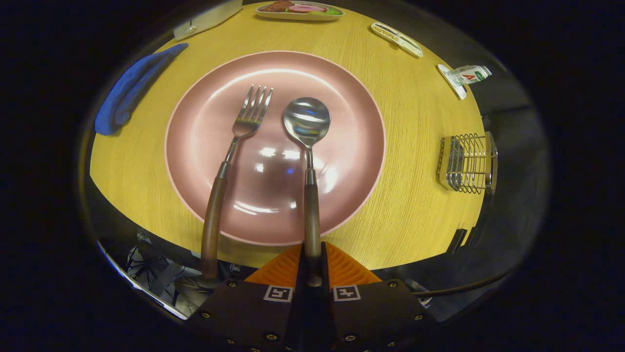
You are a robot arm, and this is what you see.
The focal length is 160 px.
Measured from the camera, the spot at (279, 176) is 6 inches away.
Of the spot at (426, 197) and the spot at (288, 162), the camera is farther from the spot at (426, 197).
Of the spot at (209, 229) and the pink plate @ (205, 146), the camera is farther from the pink plate @ (205, 146).
The straight-line distance between the spot at (325, 90) and the spoon @ (308, 146) is 3 inches.
Looking through the camera, the fork @ (225, 168) is about 4 inches away.
The Euclidean distance from the pink plate @ (205, 146) to the table @ (415, 195) measures 11 inches.
From the lens, the table @ (415, 195) is about 8 inches away.
